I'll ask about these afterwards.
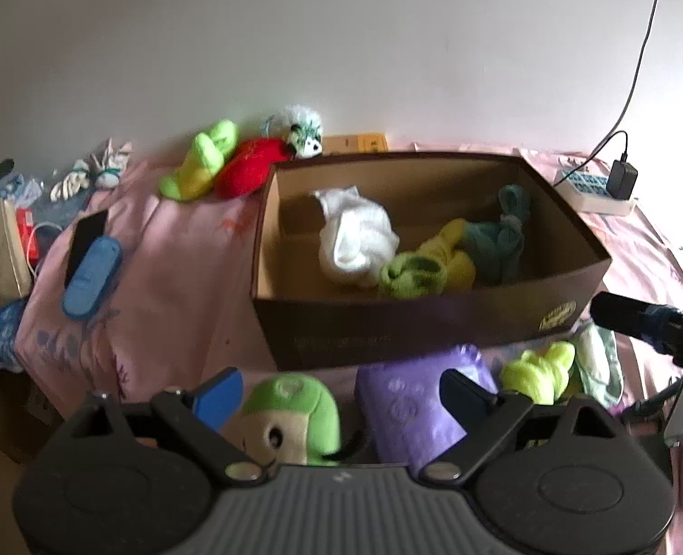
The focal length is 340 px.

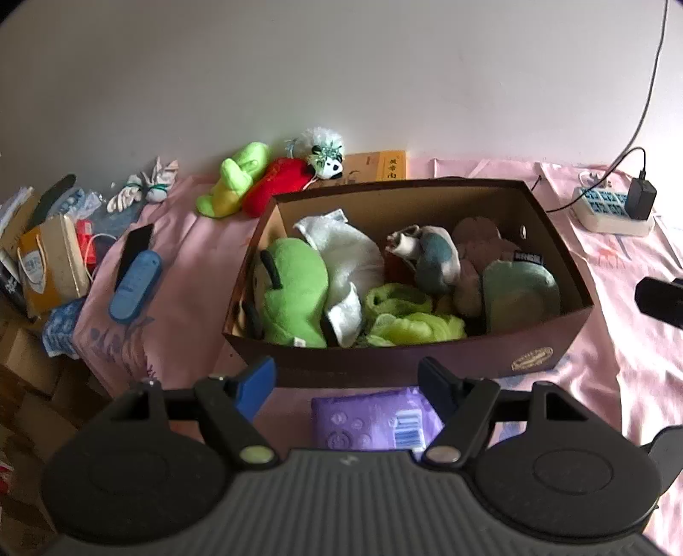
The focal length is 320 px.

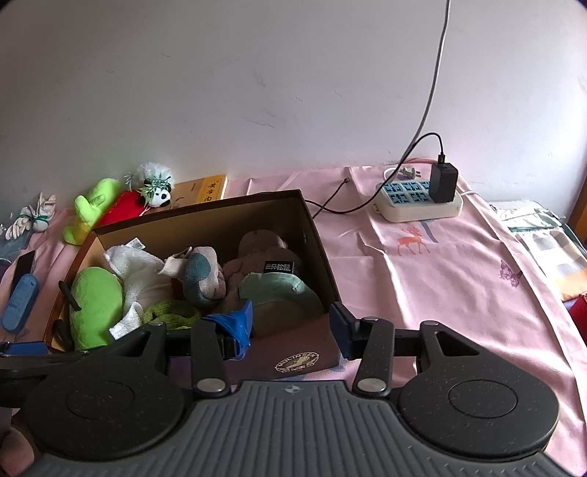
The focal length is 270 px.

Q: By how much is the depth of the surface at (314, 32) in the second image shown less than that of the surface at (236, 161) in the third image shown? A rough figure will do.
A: 16cm
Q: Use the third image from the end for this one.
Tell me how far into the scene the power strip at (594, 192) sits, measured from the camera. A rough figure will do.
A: 46cm
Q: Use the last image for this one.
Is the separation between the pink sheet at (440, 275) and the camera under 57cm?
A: yes
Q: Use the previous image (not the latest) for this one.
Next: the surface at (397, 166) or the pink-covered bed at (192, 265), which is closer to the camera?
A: the pink-covered bed at (192, 265)
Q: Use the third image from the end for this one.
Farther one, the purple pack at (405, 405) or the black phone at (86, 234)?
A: the black phone
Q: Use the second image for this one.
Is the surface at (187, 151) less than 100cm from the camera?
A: yes
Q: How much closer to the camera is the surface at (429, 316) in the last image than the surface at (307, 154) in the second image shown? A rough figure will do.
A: 25cm
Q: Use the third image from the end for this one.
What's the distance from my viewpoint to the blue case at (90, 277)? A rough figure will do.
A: 38cm
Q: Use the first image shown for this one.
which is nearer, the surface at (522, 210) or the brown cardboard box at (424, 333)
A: the brown cardboard box at (424, 333)
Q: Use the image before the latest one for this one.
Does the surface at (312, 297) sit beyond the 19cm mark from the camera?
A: yes
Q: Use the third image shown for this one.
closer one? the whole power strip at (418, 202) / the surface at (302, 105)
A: the whole power strip at (418, 202)
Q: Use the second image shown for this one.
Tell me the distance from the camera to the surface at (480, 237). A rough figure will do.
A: 35cm
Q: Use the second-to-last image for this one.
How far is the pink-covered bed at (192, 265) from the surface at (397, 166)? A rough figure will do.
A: 41cm
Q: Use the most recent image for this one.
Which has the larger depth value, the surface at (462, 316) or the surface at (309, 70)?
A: the surface at (309, 70)
